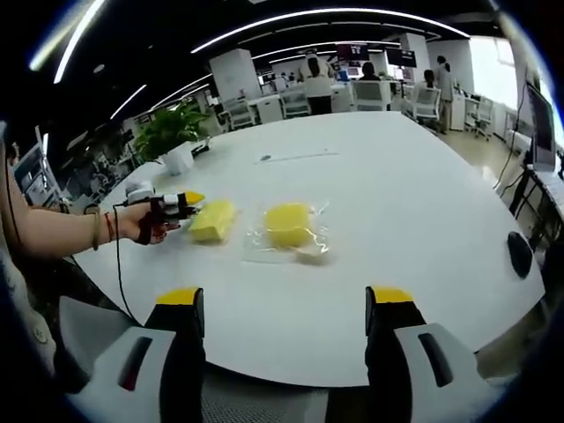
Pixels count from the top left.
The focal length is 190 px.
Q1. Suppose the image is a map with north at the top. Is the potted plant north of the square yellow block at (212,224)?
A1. Yes.

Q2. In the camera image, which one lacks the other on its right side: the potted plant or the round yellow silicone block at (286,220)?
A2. The round yellow silicone block.

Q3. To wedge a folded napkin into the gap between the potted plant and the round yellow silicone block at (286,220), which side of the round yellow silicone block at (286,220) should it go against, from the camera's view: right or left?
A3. Left.

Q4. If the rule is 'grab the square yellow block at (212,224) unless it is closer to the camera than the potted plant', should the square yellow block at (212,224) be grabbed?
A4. No.

